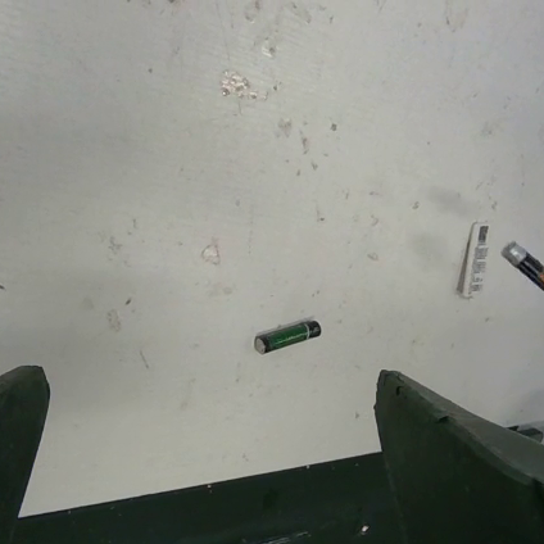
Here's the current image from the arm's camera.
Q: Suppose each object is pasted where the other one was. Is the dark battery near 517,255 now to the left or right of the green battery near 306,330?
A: left
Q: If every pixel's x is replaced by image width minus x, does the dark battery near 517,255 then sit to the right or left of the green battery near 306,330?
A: left
